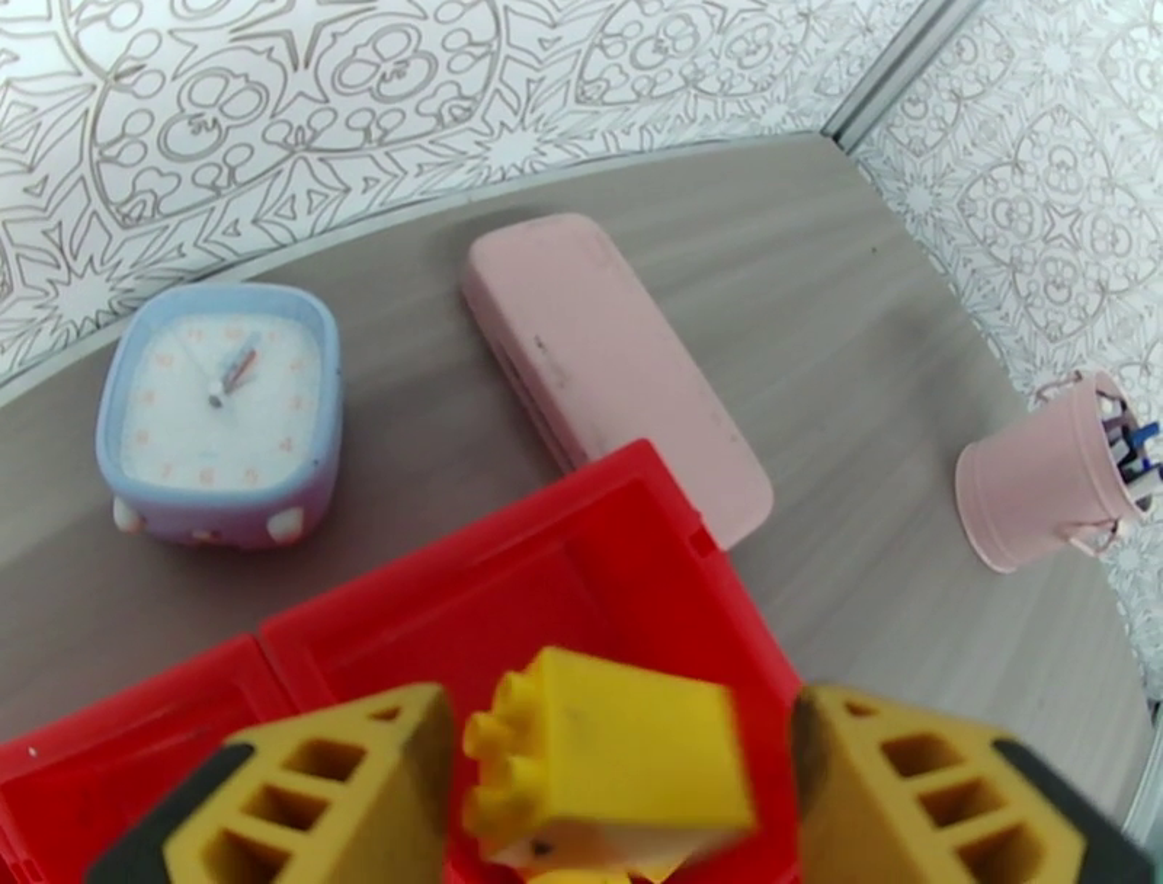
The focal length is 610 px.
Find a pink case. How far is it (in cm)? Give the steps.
Location: (588, 348)
Opposite edges: (542, 433), (681, 342)
Size in the image = √((681 − 542)² + (433 − 342)²) = 166 px
Real size ≈ 7.0 cm
Depth = focal length × real size ÷ size in the image = 610 × 7.0 ÷ 166 = 25.7 cm
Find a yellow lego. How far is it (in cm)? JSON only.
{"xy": [611, 762], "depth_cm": 8.1}
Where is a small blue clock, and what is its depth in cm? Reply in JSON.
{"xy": [220, 419], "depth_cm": 17.1}
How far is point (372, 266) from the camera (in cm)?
25.5
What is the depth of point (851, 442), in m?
0.32
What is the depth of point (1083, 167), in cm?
34.8
